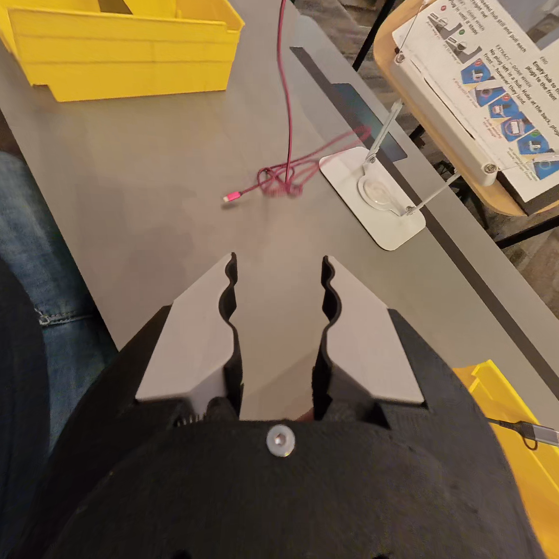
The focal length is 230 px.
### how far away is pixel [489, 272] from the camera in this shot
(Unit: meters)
~0.514 m

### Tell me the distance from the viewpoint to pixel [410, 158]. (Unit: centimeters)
~57.9 cm

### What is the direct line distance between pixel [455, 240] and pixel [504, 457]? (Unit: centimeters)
~58.9 cm

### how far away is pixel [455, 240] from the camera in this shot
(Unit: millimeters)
~516 mm

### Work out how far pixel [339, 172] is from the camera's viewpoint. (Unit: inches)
~18.2 in

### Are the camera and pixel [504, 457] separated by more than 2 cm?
yes

